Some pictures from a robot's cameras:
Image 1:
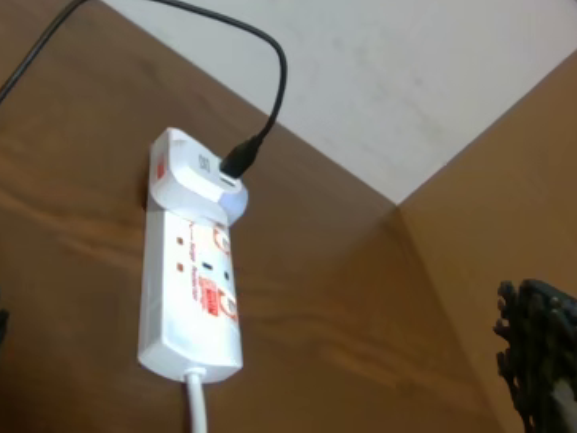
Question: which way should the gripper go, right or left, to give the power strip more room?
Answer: right

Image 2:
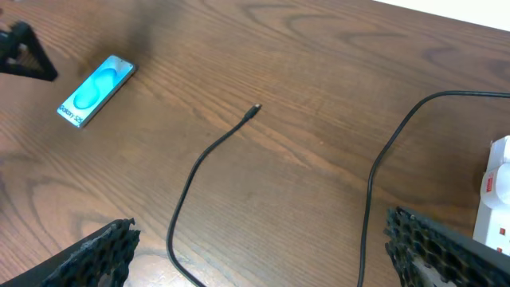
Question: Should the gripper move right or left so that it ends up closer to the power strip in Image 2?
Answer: right

